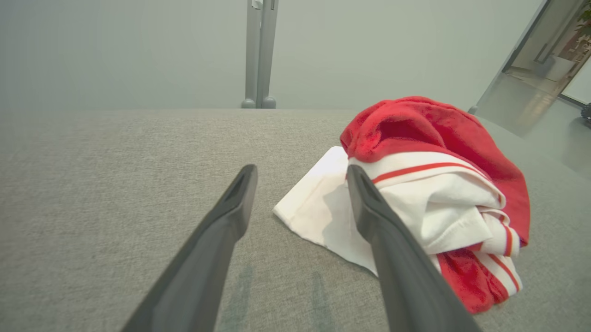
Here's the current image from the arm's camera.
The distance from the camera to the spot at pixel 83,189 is 17.6 centimeters.
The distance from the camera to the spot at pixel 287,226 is 18.0 centimeters.
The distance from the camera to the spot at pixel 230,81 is 61.1 centimeters.
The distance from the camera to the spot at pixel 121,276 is 13.3 centimeters.
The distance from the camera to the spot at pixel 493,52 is 86.8 centimeters.
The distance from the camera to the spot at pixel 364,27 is 64.6 centimeters.
